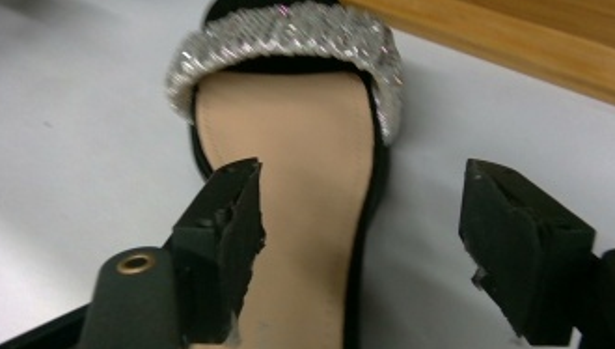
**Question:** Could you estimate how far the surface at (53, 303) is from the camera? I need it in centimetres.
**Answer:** about 17.4 centimetres

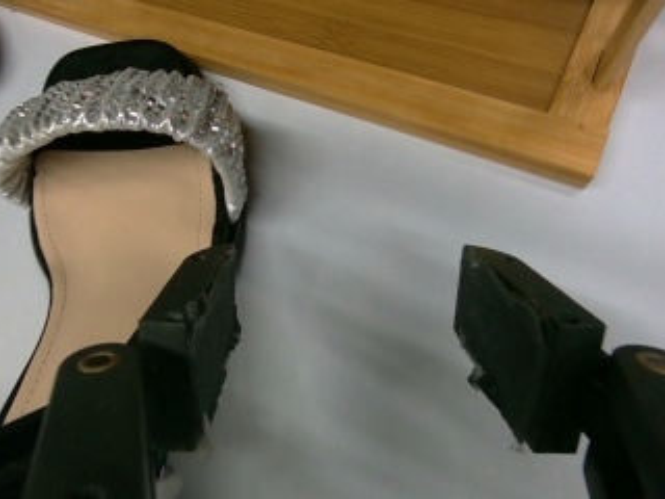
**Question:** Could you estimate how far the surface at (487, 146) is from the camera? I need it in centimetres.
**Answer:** about 16.8 centimetres

